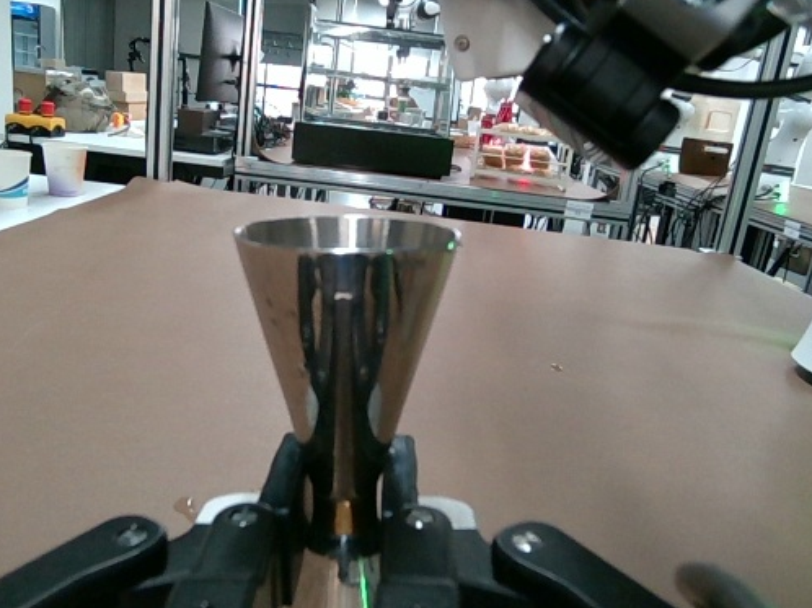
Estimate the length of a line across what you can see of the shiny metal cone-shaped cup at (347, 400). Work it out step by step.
Actual span: about 6.7 cm
Endpoints: (347, 215), (347, 545)
Span in the image = 545 - 215 = 330 px
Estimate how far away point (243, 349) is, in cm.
54.8
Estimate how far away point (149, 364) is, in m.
0.50
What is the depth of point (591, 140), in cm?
20.2
